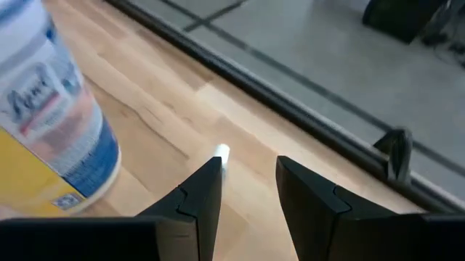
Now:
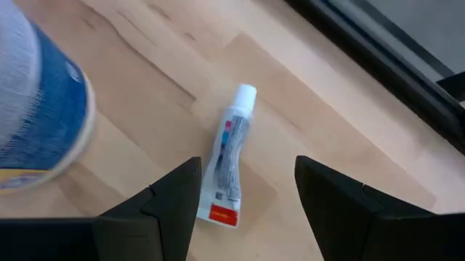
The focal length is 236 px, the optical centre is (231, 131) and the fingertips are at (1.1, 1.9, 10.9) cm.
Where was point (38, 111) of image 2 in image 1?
[95, 149]
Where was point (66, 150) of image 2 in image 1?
[100, 184]
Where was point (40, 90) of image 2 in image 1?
[99, 138]
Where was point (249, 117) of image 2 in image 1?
[224, 165]
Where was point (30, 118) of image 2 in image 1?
[90, 152]
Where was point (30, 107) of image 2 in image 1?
[92, 146]
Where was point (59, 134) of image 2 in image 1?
[99, 170]
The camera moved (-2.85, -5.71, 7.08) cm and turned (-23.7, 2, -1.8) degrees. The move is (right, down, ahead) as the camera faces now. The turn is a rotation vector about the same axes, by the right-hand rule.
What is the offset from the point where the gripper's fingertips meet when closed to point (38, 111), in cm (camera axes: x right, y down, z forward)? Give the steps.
Match in image 1: (95, 149)
Lens distortion: small
With the camera's turn undone = (95, 149) rotated by (23.7, -2, 1.8) degrees = (76, 42)
Shift in y = 42 - 111 = -69 px
Pixels from centre = 42 - 131 = -89 px
Depth = (focal length * move down - pixels from centre * move ahead) / shift = (236 * (-5.71) - (-89) * 7.08) / (-69) = (-1347.56 - (-630.12)) / (-69) = -717.44 / (-69) = 10.4 cm
Right of the camera = (x - centre x) * depth / focal length = (38 - 231) * 10.4 / 236 = -8.5 cm
Down from the camera = (y - centre y) * depth / focal length = (111 - 131) * 10.4 / 236 = -0.9 cm
Offset = (right, down, depth) - fingertips = (-8.5, -0.9, 10.4) - (1.1, 1.9, 10.9) = (-9.6, -2.8, -0.5) cm
Between the fingers? no
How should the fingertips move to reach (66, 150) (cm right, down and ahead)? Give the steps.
Match in image 1: (100, 184)
Lens distortion: small
With the camera's turn undone = (100, 184) rotated by (23.7, -2, 1.8) degrees = (89, 81)
Shift in y = 81 - 150 = -69 px
Pixels from centre = 81 - 131 = -50 px
Depth = (focal length * move down - pixels from centre * move ahead) / shift = (236 * (-5.71) - (-50) * 7.08) / (-69) = (-1347.56 - (-354)) / (-69) = -993.56 / (-69) = 14.4 cm
Right of the camera = (x - centre x) * depth / focal length = (66 - 231) * 14.4 / 236 = -10.1 cm
Down from the camera = (y - centre y) * depth / focal length = (150 - 131) * 14.4 / 236 = 1.2 cm
Offset = (right, down, depth) - fingertips = (-10.1, 1.2, 14.4) - (1.1, 1.9, 10.9) = (-11.2, -0.7, 3.5) cm
Between the fingers? no
